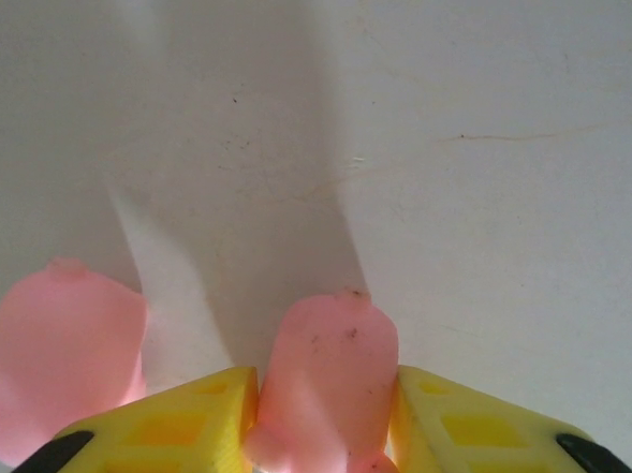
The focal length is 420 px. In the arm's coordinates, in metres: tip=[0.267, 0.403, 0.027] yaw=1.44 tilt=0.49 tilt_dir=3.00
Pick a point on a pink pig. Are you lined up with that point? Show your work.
Pink pig: pixel (326, 356)
Going straight down, the gripper lands at: (324, 388)
Offset right in the image ≈ 0.000 m
Offset up in the image ≈ 0.009 m
Image right, in the arm's axes = (cos(yaw), sin(yaw)) = (cos(1.44), sin(1.44)) = (0.130, 0.991)
Image up, in the arm's axes = (-sin(yaw), cos(yaw)) = (-0.991, 0.130)
Move = offset right × image right + offset up × image up = 0.000 × (0.130, 0.991) + 0.009 × (-0.991, 0.130) = (-0.009, 0.001) m
Target = tip + move = (0.267, 0.403) + (-0.009, 0.001) = (0.258, 0.404) m
Length of the move = √((-0.009)² + 0.001²) = 0.009 m
Lined up (within 0.02 m)? 0.009 < 0.02, so yes
